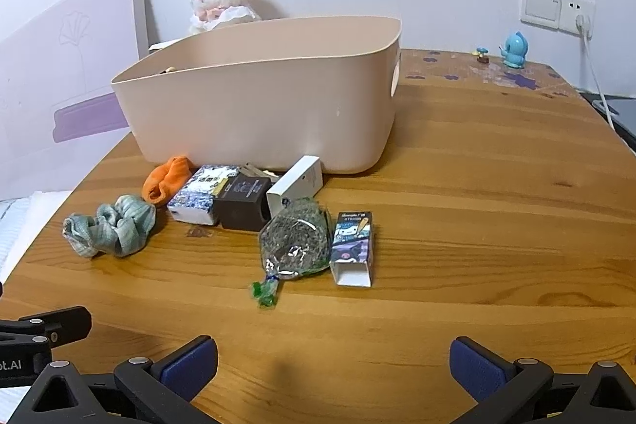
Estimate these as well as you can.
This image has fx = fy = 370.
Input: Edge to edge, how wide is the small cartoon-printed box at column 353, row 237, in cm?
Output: 2.7 cm.
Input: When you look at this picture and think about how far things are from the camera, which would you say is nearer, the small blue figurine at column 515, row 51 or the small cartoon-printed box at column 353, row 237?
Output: The small cartoon-printed box.
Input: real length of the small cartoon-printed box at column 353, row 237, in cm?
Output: 5.4 cm.
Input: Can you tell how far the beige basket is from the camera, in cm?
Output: 27.0 cm.
